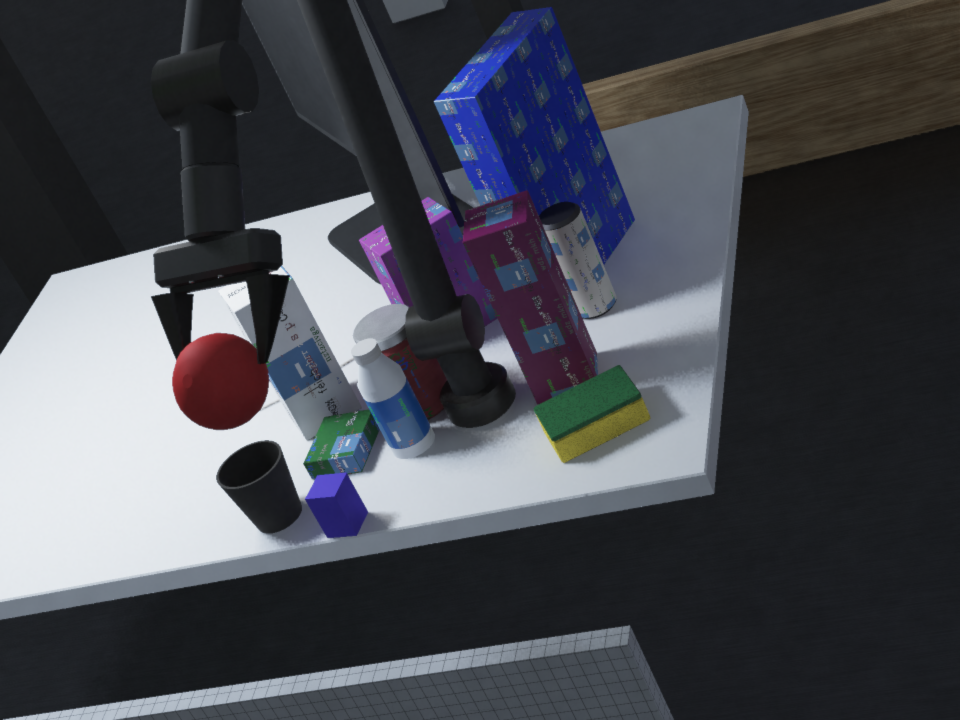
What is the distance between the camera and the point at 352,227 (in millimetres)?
2345

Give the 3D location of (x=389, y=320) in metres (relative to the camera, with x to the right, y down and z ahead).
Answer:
(-0.101, -0.044, 1.868)

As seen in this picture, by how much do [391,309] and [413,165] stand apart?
0.750 ft

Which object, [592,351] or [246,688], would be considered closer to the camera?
[246,688]

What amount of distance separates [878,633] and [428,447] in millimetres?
732

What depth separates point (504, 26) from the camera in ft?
6.349

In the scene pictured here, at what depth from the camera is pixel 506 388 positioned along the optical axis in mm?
1851

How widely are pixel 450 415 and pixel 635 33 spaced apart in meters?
2.345

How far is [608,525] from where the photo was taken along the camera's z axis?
2.601 meters

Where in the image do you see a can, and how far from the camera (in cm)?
(578, 259), 189.5 cm

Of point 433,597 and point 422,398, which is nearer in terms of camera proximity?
point 422,398

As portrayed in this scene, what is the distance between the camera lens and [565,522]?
264.7 centimetres

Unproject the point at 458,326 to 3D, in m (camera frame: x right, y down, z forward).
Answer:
(-0.023, -0.036, 1.787)

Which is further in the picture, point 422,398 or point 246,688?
point 422,398

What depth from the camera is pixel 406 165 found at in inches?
68.87

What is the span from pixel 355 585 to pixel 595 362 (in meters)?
0.995

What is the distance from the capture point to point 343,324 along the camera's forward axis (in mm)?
2156

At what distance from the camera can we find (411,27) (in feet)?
15.091
